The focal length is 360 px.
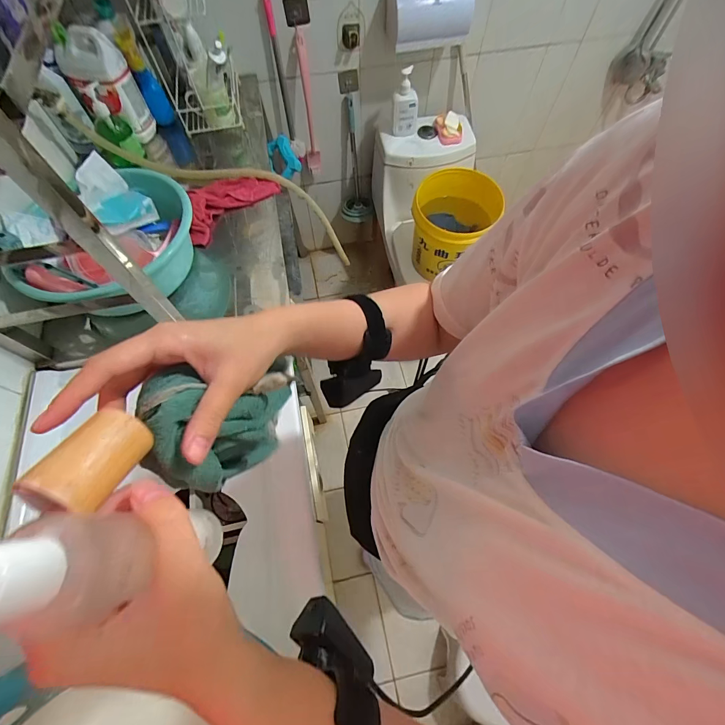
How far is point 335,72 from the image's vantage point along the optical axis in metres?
1.179

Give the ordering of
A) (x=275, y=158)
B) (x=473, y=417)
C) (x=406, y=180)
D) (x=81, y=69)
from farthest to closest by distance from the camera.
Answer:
(x=406, y=180) → (x=275, y=158) → (x=81, y=69) → (x=473, y=417)

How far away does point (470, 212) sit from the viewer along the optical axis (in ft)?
3.958

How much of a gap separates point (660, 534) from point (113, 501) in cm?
26.2

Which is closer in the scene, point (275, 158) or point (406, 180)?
point (275, 158)

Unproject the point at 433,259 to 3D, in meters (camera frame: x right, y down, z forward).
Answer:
(0.228, -0.332, 1.162)

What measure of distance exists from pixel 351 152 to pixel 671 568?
160.6 centimetres

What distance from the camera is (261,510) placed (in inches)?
30.95

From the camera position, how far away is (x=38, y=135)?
86.9 cm

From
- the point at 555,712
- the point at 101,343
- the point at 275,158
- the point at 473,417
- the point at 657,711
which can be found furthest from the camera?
the point at 275,158

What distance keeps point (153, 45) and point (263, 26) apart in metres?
0.299

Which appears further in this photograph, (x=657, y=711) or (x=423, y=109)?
(x=423, y=109)

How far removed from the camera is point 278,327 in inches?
10.91

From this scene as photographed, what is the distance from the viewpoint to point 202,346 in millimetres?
240

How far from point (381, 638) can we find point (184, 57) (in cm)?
178.5

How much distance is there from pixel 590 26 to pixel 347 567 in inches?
78.93

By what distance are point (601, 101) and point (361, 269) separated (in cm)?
120.7

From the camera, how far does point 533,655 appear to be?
0.582 ft

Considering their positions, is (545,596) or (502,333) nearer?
(545,596)

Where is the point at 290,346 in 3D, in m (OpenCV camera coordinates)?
(-0.058, -0.013, 0.290)

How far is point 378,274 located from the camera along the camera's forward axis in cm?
198.7

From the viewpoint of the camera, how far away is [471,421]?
0.987 ft

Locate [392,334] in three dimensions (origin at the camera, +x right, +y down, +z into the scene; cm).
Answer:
(3.0, -2.8, 36.3)
